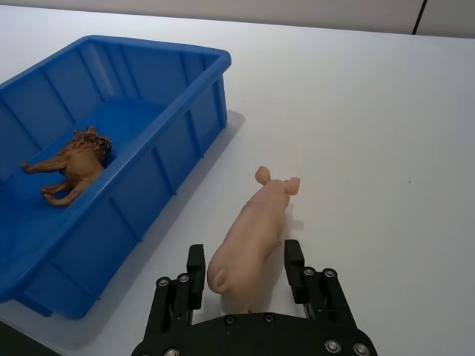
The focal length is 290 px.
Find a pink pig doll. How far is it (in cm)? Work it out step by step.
Location: (256, 222)
Opposite edges: (225, 299), (275, 179)
Size in pixels = sqrt((275 - 225)^2 + (299 - 179)^2) = 130 px
True size: about 8.2 cm
Depth = focal length * true size / size in pixels = 290 * 8.2 / 130 = 18.3 cm
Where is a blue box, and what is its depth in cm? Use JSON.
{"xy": [148, 45], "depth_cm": 29.0}
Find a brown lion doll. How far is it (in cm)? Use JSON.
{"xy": [73, 164], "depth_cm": 23.7}
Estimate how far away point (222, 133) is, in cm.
29.8
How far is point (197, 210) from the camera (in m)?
0.237
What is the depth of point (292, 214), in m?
0.229
